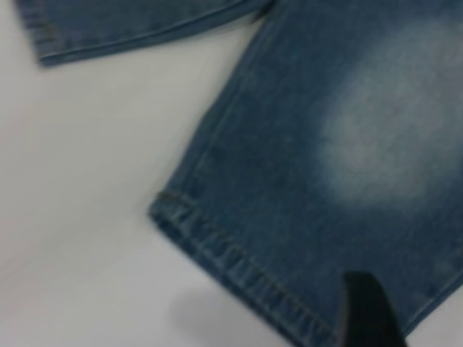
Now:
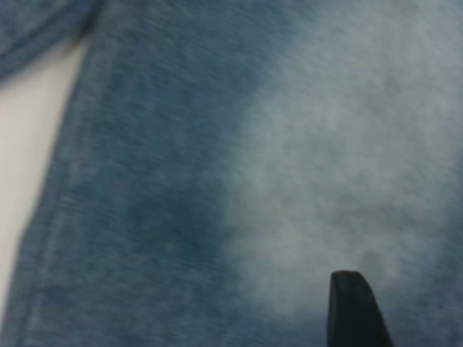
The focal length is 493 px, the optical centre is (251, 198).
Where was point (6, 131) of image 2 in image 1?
[205, 57]
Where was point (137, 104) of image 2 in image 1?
[287, 54]
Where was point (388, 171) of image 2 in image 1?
[429, 127]
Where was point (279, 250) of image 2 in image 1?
[352, 159]
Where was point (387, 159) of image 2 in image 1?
[430, 120]
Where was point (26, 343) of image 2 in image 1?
[193, 175]
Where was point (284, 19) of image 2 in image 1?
[383, 26]
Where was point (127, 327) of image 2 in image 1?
[251, 181]
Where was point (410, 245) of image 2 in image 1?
[434, 175]
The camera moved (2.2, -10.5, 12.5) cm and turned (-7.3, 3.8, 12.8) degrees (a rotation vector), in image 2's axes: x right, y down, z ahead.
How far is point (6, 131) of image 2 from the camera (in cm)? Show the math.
Match in image 1: (205, 57)
Lens distortion: small
Corrected for the turn = (205, 57) rotated by (7.3, -3.8, -12.8) degrees = (130, 3)
Parallax in y = 3 - 131 = -128 px
Pixels from centre = 3 - 198 = -195 px
Depth = (focal length * move down - pixels from centre * move ahead) / parallax = (493 * (-10.5) - (-195) * 12.5) / (-128) = (-5176.5 - (-2437.5)) / (-128) = -2739 / (-128) = 21.4 cm
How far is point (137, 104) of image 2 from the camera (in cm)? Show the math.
Match in image 1: (287, 54)
Lens distortion: small
Corrected for the turn = (287, 54) rotated by (7.3, -3.8, -12.8) degrees = (214, -18)
Parallax in y = -18 - 104 = -122 px
Pixels from centre = -18 - 198 = -216 px
Depth = (focal length * move down - pixels from centre * move ahead) / parallax = (493 * (-10.5) - (-216) * 12.5) / (-122) = (-5176.5 - (-2700)) / (-122) = -2476.5 / (-122) = 20.3 cm
